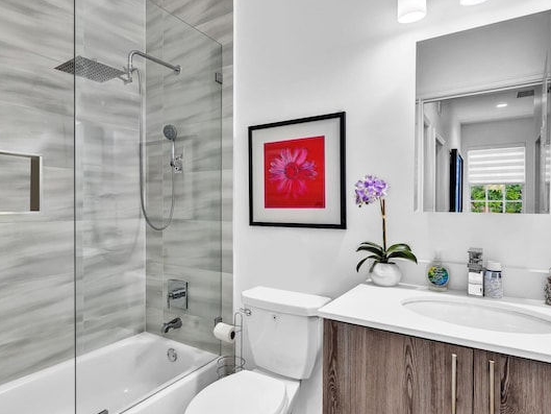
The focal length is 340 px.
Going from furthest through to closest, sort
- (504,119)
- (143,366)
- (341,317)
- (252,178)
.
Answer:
(252,178) > (143,366) > (504,119) > (341,317)

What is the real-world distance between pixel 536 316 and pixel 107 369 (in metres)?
1.65

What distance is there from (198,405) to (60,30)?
199 centimetres

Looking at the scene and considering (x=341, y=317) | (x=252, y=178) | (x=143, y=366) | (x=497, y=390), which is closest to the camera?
(x=497, y=390)

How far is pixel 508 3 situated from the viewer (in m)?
1.35

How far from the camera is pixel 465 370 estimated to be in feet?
3.18

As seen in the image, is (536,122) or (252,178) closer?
(536,122)

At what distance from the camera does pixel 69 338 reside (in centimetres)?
183

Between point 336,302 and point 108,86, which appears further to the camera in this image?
point 108,86

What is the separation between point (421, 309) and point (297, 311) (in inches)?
19.8

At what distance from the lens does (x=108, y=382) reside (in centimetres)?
145

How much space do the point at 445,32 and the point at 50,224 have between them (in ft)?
6.81

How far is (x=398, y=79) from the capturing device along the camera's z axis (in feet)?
5.08

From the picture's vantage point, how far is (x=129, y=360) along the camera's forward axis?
1597 millimetres

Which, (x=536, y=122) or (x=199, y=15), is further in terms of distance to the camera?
(x=199, y=15)

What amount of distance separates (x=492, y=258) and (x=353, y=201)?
0.59m

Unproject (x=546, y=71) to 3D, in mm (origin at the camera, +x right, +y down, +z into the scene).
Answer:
(965, -483, 1295)

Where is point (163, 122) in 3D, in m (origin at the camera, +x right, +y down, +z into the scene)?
(-0.59, -0.44, 1.79)

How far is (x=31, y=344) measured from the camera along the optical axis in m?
1.67

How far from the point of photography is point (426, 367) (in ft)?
3.36

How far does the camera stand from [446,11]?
1458 millimetres

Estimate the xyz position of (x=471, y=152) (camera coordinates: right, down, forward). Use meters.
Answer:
(0.77, -0.21, 1.41)

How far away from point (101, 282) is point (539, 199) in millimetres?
1770
